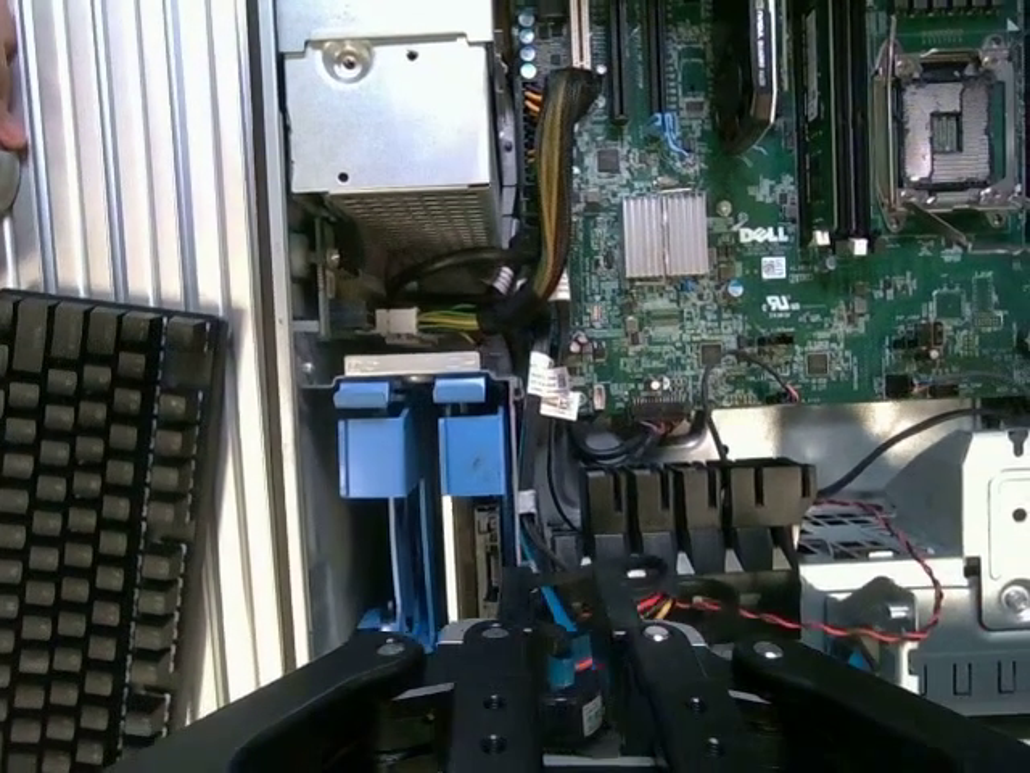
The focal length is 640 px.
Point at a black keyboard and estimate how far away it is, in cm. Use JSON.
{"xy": [108, 385], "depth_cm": 33.4}
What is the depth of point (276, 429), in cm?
37.4
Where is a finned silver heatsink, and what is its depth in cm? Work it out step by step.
Pixel: (663, 224)
Opposite edges: (623, 237), (706, 231)
Size in the image = sqrt((706 - 623)^2 + (237 - 231)^2) = 83 px
True size ≈ 4.3 cm
Depth = focal length * true size / size in the image = 640 * 4.3 / 83 = 33.2 cm
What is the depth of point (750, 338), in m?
0.345
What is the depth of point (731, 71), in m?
0.298
